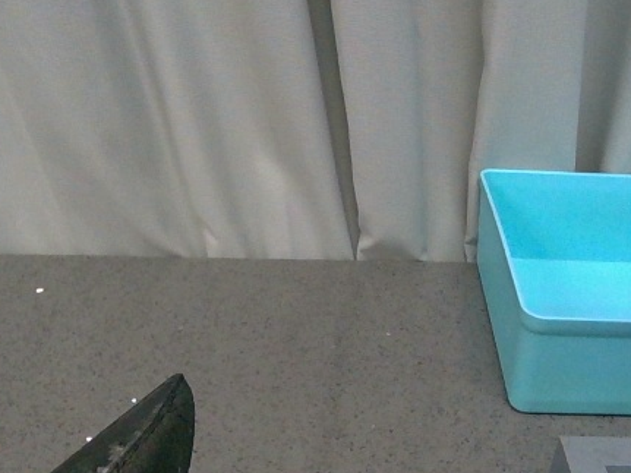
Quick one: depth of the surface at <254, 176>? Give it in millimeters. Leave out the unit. 604
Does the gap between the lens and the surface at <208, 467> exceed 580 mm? No.
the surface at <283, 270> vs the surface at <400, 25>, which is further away surface at <283, 270>
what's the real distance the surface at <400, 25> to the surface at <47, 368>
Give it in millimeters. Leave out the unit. 409
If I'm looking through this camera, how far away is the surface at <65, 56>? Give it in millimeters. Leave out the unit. 542
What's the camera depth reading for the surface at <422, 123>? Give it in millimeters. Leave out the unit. 556
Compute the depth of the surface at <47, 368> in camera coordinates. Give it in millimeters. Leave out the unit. 500
